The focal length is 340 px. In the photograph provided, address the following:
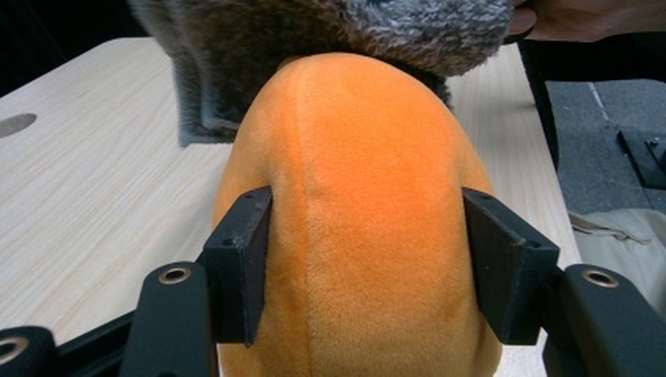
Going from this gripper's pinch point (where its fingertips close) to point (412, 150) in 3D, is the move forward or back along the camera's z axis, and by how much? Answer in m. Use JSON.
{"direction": "back", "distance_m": 0.025}

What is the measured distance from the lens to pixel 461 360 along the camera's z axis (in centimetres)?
7.7

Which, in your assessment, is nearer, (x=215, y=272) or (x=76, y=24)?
(x=215, y=272)

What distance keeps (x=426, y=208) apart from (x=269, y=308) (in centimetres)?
4.4

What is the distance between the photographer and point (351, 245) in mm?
77

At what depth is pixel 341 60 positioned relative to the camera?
0.341 feet

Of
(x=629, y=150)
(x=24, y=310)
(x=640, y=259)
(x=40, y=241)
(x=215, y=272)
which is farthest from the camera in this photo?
(x=629, y=150)

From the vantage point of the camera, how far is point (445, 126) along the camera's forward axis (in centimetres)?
9.9

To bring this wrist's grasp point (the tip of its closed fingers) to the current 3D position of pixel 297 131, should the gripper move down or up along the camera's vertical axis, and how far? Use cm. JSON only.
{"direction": "up", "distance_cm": 2.2}

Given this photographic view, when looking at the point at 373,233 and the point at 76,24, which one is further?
the point at 76,24

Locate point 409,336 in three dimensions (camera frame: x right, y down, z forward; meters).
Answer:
(0.016, 0.032, 0.073)

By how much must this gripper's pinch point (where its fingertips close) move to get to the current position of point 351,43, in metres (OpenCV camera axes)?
(-0.002, -0.066, 0.023)

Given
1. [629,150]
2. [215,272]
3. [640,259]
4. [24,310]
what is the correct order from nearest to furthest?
[215,272]
[24,310]
[640,259]
[629,150]

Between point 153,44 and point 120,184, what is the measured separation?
12.96 inches

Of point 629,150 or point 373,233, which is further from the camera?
point 629,150

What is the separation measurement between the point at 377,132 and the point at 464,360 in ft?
0.190

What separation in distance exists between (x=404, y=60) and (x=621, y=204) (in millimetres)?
1220

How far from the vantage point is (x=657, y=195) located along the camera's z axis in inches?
40.56

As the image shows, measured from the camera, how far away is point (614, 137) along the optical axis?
1236 mm

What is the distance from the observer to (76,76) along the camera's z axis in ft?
1.465

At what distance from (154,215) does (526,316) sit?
236 millimetres

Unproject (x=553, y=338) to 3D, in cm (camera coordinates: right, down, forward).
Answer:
(4.2, 2.9, 6.5)

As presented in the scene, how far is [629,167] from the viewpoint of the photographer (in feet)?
3.694

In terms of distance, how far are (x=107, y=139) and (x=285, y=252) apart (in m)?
0.320

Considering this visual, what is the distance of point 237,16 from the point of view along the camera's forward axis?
12.9 cm

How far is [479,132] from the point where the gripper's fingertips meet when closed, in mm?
195

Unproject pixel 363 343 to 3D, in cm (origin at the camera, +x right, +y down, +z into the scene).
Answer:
(0.6, 3.2, 7.1)
